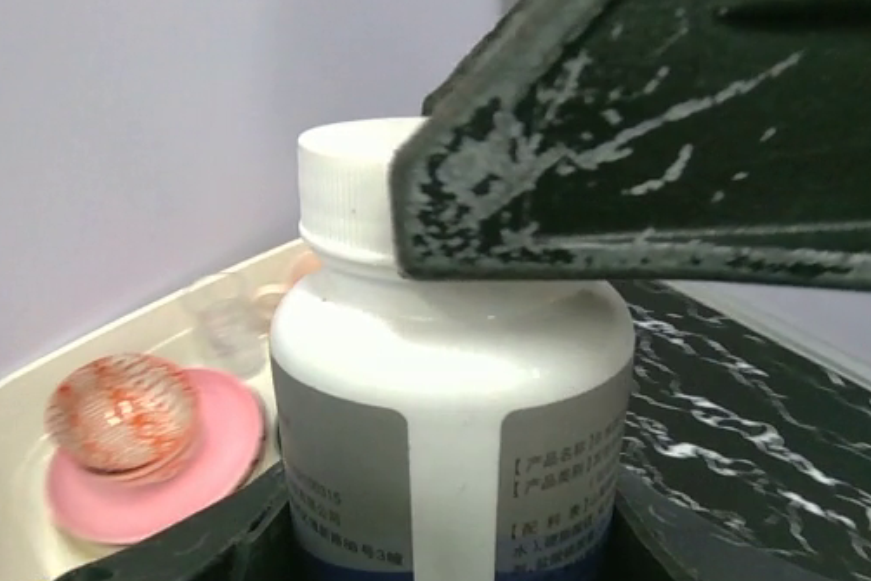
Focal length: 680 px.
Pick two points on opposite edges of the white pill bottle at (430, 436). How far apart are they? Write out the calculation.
True size ≈ 4.7 cm
Edges: (278, 415), (617, 463)
Size in the image = √((617 - 278)² + (463 - 415)²) = 342 px
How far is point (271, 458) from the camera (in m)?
0.631
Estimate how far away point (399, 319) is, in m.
0.079
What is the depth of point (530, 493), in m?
0.083
